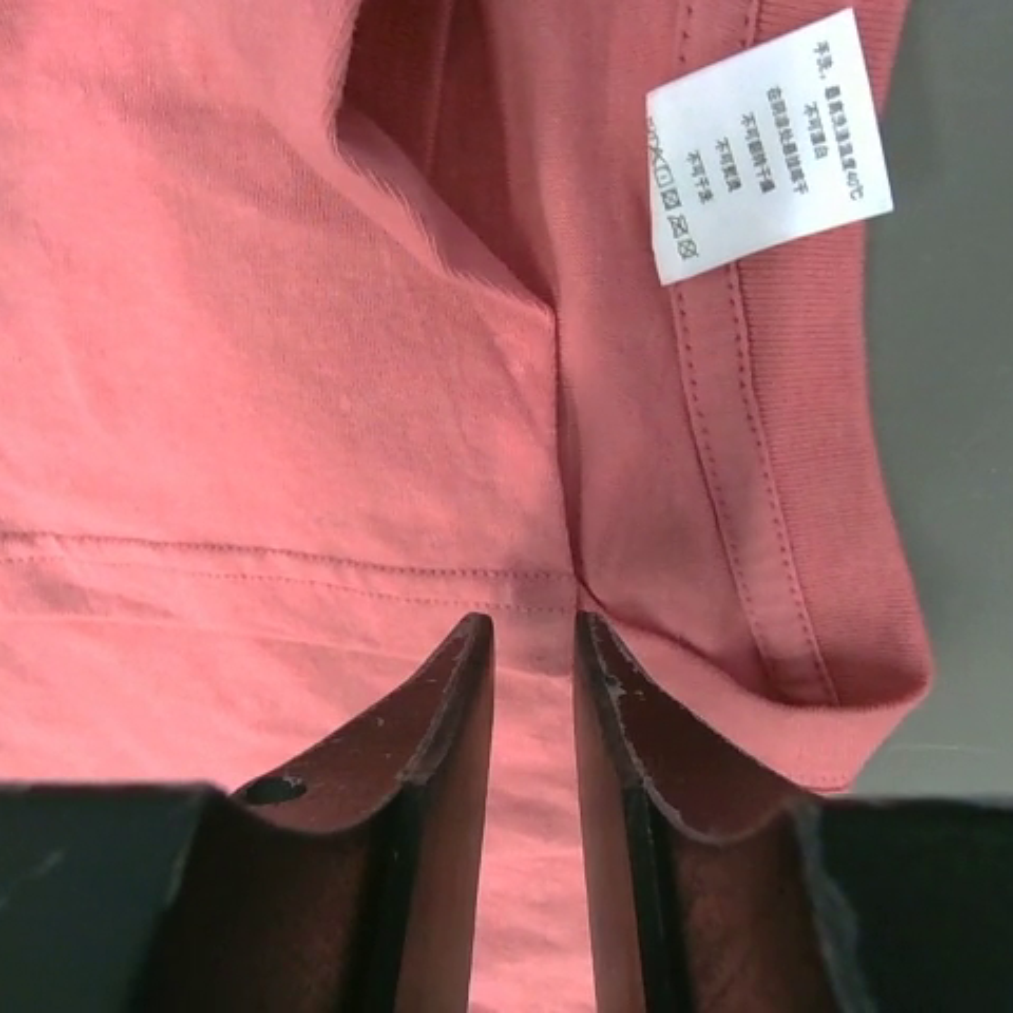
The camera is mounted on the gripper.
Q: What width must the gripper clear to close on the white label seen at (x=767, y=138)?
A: 3.1 centimeters
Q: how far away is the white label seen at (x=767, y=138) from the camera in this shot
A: 11.5 centimeters
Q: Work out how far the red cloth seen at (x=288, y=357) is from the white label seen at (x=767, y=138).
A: 8.8 centimeters
